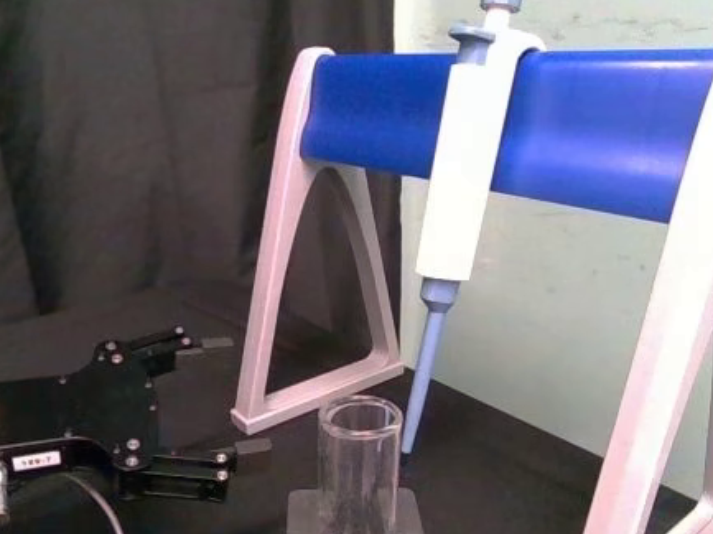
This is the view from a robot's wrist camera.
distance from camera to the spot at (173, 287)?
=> 0.791 metres
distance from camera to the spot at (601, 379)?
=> 0.794 metres
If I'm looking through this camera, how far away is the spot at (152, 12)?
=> 0.703 metres
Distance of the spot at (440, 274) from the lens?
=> 0.327 metres
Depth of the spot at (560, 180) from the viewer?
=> 0.314 metres
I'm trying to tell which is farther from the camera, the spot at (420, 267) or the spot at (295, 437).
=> the spot at (295, 437)
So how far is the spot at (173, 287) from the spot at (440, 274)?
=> 0.537 metres
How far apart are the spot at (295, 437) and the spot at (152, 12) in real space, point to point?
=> 0.491 metres
